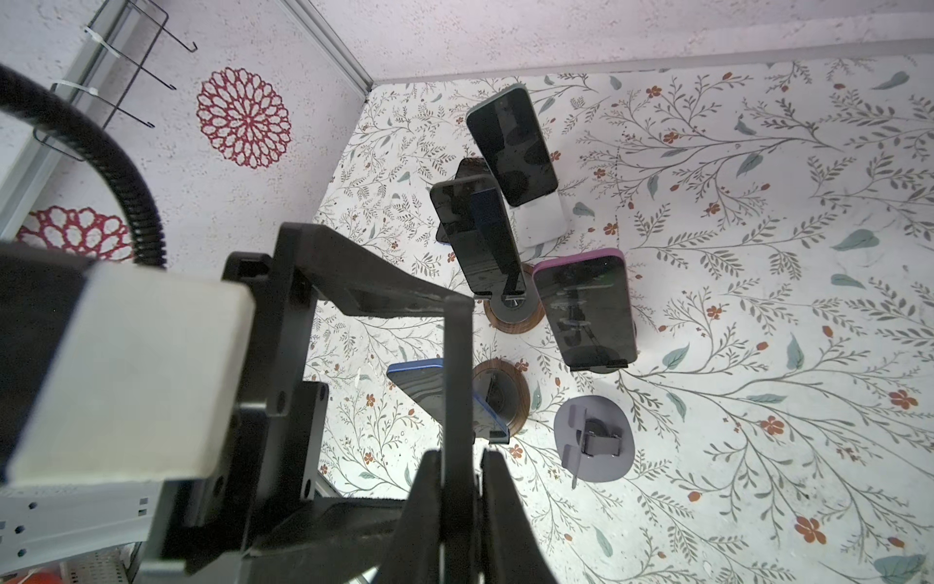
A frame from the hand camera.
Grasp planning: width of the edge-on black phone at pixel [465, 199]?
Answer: Around 6.7cm, I'd say.
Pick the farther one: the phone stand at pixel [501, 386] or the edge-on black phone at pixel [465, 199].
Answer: Probably the phone stand.
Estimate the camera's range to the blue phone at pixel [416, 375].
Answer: Looks like 29.4cm.
